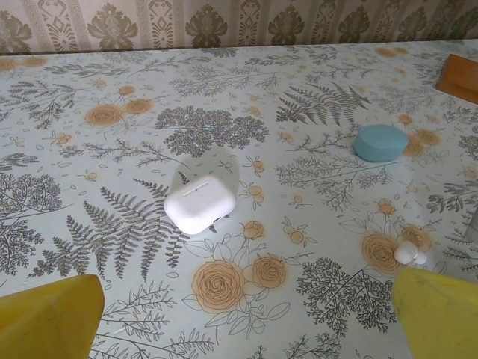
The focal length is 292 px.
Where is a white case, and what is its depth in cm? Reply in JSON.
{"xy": [200, 204], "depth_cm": 24.4}
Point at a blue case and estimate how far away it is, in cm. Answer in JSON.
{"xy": [380, 143], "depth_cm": 31.8}
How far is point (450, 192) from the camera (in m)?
0.32
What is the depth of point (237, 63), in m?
0.45
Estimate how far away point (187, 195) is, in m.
0.25
